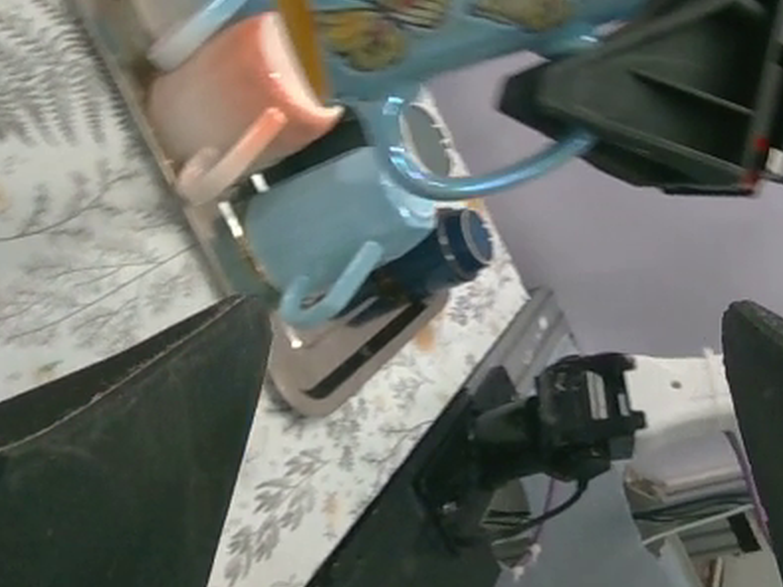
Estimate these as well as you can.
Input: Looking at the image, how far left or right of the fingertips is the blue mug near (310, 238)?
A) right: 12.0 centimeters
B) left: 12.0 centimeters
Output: B
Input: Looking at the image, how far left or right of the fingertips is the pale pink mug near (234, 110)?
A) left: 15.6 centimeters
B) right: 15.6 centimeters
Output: A
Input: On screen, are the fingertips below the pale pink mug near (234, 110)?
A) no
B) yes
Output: B
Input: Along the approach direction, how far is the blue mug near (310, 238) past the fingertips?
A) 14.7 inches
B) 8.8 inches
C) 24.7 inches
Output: B
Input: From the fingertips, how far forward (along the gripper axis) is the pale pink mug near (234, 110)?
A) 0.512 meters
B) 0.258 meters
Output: B
